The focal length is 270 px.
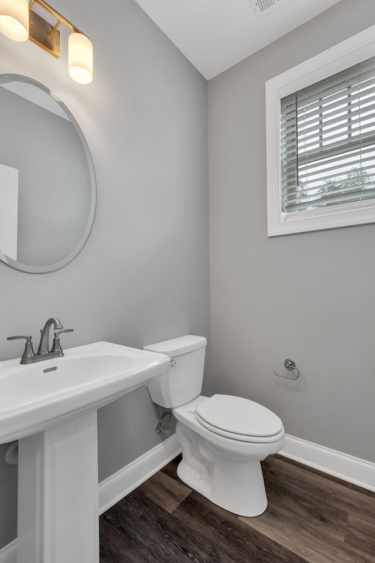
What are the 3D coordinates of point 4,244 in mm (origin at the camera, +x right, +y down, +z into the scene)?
(-675, -138, 1009)

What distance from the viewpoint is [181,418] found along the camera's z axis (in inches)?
57.7

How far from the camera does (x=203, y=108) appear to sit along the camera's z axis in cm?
207

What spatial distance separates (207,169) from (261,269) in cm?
90

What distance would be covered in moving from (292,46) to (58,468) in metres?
2.44

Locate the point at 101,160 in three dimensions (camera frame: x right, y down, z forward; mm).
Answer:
(-425, -595, 1341)

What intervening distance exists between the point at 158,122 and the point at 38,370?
4.95 ft

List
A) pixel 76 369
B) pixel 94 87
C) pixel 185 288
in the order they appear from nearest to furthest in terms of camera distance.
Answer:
pixel 76 369, pixel 94 87, pixel 185 288

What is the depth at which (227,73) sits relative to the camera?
6.59 feet

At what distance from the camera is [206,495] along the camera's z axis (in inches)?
53.5

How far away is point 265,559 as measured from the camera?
1.06 metres

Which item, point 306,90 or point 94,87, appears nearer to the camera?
point 94,87

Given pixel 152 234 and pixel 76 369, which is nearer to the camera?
pixel 76 369

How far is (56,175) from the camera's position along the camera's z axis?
1.16 m

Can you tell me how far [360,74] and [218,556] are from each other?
95.8 inches

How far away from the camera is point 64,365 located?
3.33ft

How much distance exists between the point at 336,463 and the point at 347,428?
0.21m

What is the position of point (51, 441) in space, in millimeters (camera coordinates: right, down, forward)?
(-386, 452, 773)

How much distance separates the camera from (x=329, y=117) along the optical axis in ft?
5.36

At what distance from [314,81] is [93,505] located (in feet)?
7.67

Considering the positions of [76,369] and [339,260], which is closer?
[76,369]

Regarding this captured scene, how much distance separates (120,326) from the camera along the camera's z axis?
140 cm

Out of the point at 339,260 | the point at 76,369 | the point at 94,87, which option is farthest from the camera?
the point at 339,260
